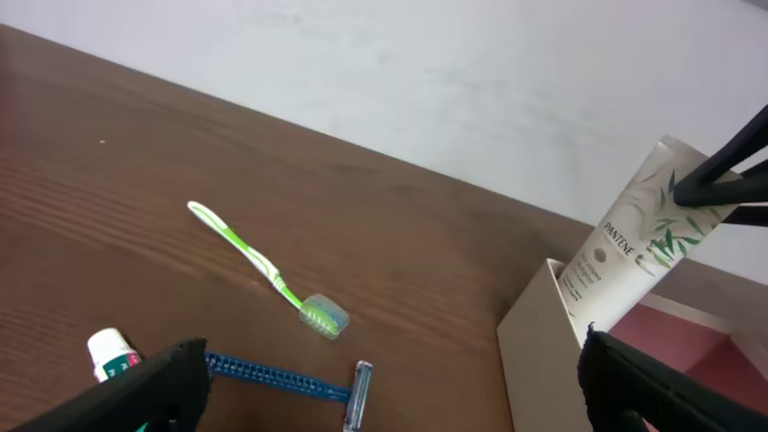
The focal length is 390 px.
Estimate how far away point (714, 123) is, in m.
0.554
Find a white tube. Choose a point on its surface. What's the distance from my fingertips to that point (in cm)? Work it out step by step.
Where the fingertips would meet: pixel (383, 354), depth ≈ 9.5 cm
White tube: pixel (649, 232), depth ≈ 23.8 cm
Ahead = object depth - fingertip depth = 23.8 - 9.5 = 14.3 cm
Right of the fingertips ≈ 16.3 cm
Down from the fingertips ≈ -2.4 cm
Straight-line distance = √(ahead² + right² + down²) = √(14.3² + 16.3² + (-2.4)²) = 21.8 cm
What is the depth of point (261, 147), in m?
0.497
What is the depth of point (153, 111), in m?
0.479
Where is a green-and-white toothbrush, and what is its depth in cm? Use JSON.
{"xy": [321, 313], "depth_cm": 29.4}
